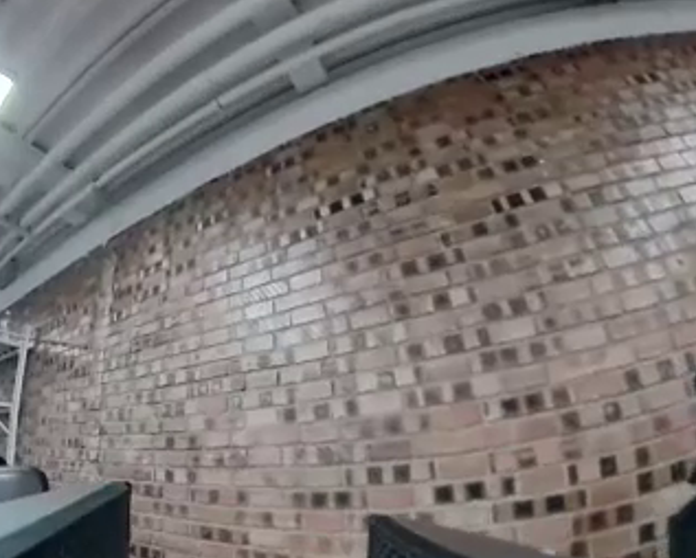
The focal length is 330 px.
Relative to the camera, the spot at [534, 284] sits at a depth of 87 cm.
Relative to the camera, the spot at [429, 271] sits at a depth of 96 cm.
Comparing the spot at [29, 77] and the spot at [457, 398], the smaller distance from the camera belongs to the spot at [457, 398].
